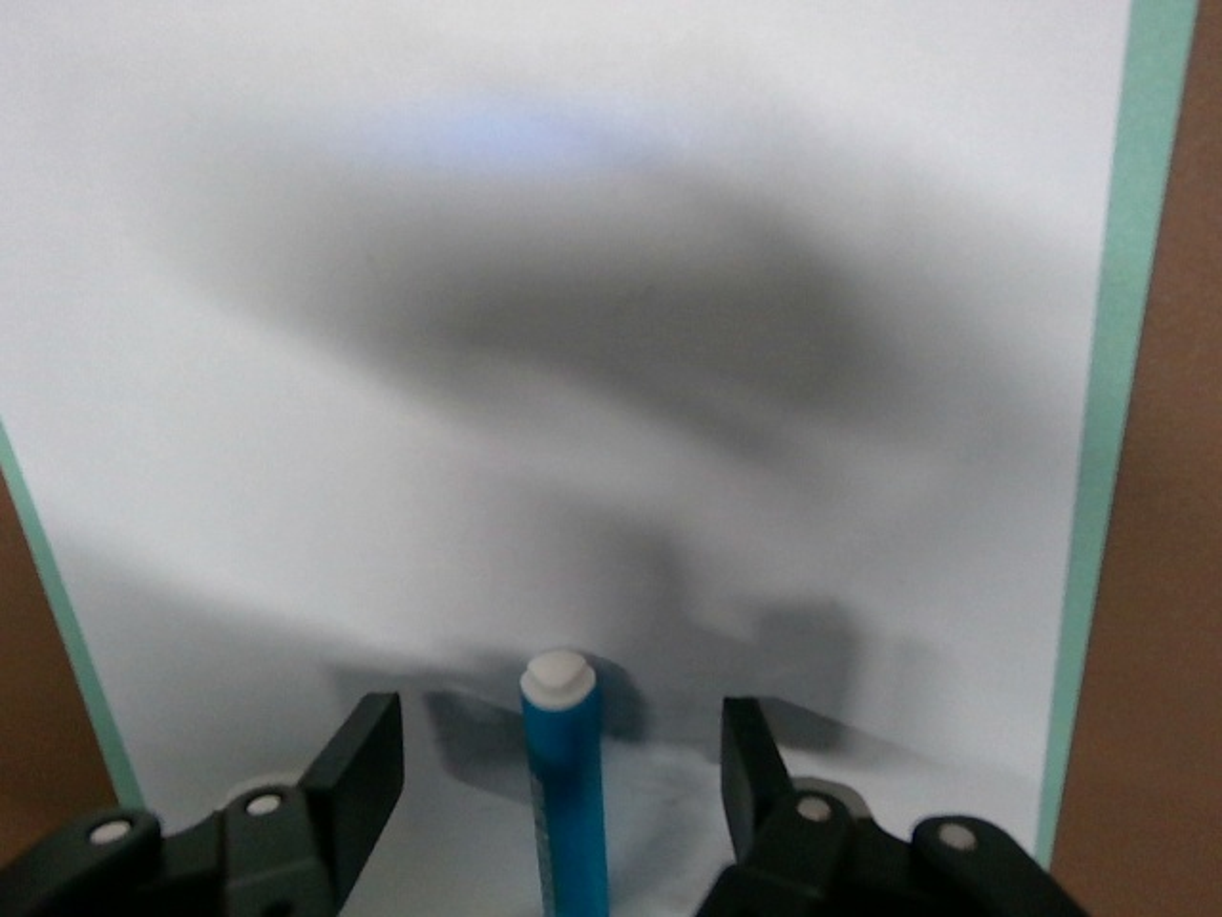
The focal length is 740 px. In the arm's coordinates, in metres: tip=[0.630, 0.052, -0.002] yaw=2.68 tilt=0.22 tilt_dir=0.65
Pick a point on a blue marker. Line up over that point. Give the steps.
Blue marker: pixel (566, 791)
Where the gripper would land: (567, 730)
Error right in the image ≈ 0.002 m
Error up in the image ≈ -0.004 m
Image right, in the arm's axes = (cos(yaw), sin(yaw)) = (cos(2.68), sin(2.68)) = (-0.895, 0.445)
Image up, in the arm's axes = (-sin(yaw), cos(yaw)) = (-0.445, -0.895)
Move = error right × image right + error up × image up = 0.002 × (-0.895, 0.445) + (-0.004) × (-0.445, -0.895) = (0.000, 0.004) m
New position = tip + move = (0.630, 0.052) + (0.000, 0.004) = (0.630, 0.056) m
Distance to move = √(0.000² + 0.004²) = 0.004 m
Lined up to begin with (within 0.02 m)? 0.004 < 0.02, so yes
